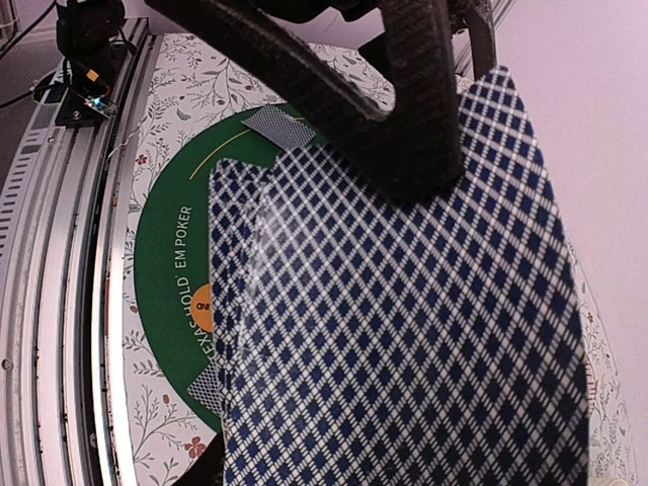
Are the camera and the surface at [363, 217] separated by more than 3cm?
yes

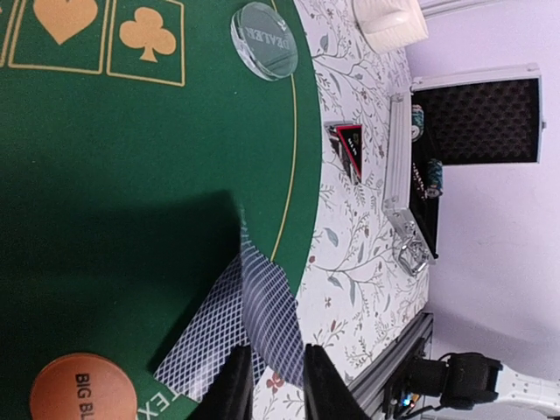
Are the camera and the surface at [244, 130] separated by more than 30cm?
no

